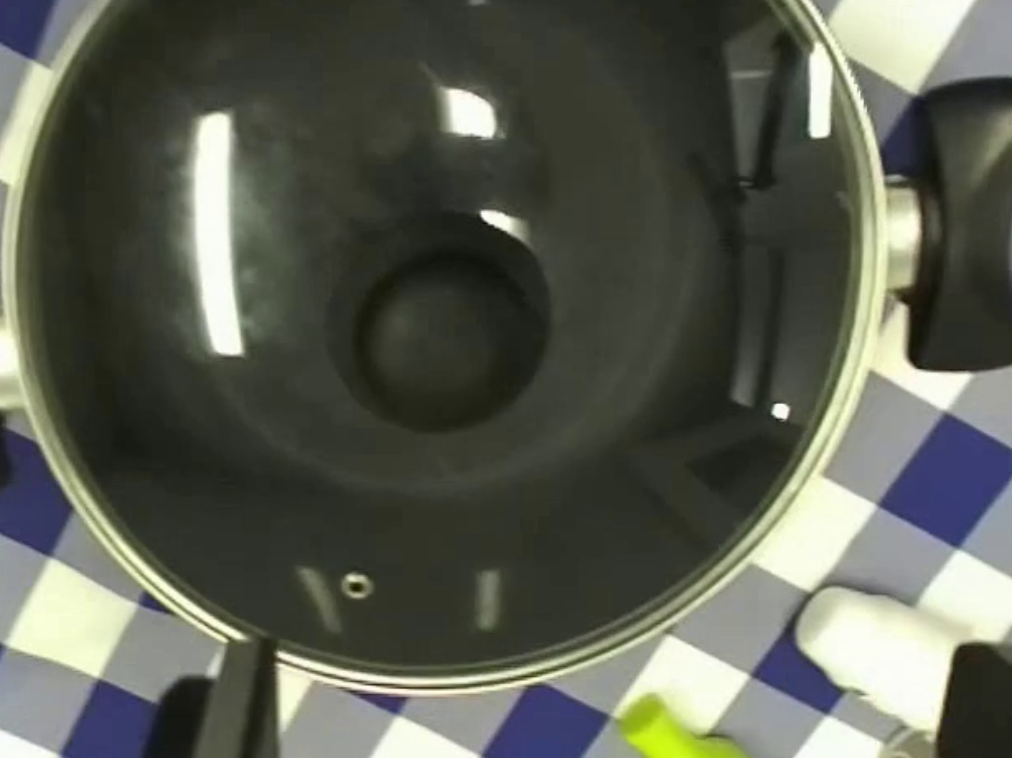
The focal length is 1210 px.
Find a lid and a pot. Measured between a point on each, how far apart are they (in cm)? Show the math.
Lid: at (310, 449), depth ≈ 46.3 cm
Pot: at (961, 226), depth ≈ 33.4 cm
Gap across the image ≈ 19.3 cm
Depth gap = 46.3 - 33.4 = 12.9 cm
Distance = sqrt(gap across the image^2 + depth gap^2) = sqrt(19.3^2 + 12.9^2) = 23.2 cm
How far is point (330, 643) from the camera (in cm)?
41.1
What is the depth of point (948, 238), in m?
0.336
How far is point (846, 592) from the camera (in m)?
0.491
